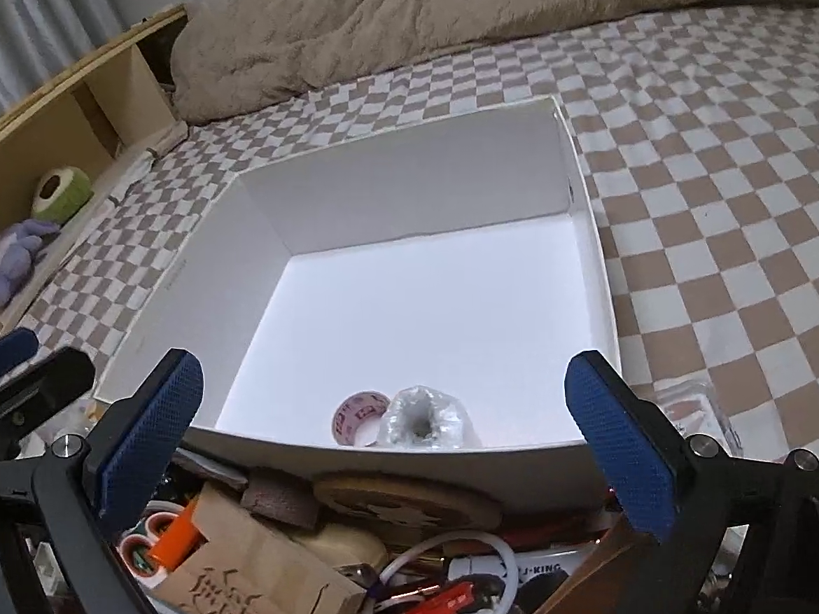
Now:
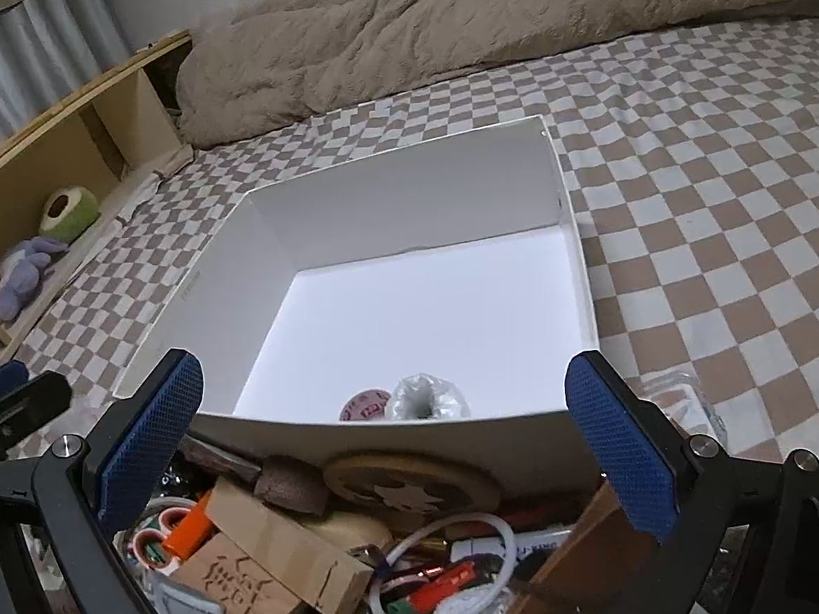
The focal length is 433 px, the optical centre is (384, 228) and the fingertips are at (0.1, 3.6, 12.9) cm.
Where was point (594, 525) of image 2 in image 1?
[604, 563]
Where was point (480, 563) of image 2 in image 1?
[479, 586]
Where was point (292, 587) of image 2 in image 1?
[282, 603]
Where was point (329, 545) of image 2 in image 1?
[320, 562]
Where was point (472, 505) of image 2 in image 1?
[471, 524]
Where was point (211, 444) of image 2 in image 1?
[197, 452]
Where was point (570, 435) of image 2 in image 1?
[582, 466]
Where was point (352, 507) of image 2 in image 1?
[345, 519]
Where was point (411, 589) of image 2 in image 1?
[406, 608]
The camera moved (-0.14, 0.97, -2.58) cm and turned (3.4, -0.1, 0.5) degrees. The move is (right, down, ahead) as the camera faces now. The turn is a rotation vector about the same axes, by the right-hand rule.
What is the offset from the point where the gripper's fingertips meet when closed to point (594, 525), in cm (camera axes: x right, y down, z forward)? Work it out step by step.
In image 1: (604, 563)
Lens distortion: too large to triangulate
Depth: about 12.1 cm
Right of the camera: about 7.9 cm
Down from the camera: about 11.3 cm
Offset = (right, down, depth) - fingertips = (7.9, 11.3, 12.1) - (0.1, 3.6, 12.9) = (7.8, 7.7, -0.8) cm
Would closing now pinch that exact spot? no
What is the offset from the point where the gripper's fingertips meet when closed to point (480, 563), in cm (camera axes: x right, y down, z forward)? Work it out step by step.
In image 1: (479, 586)
Lens distortion: too large to triangulate
Depth: about 16.5 cm
Right of the camera: about 4.8 cm
Down from the camera: about 16.8 cm
Offset = (right, down, depth) - fingertips = (4.8, 16.8, 16.5) - (0.1, 3.6, 12.9) = (4.7, 13.2, 3.6) cm
Would closing now pinch that exact spot? no
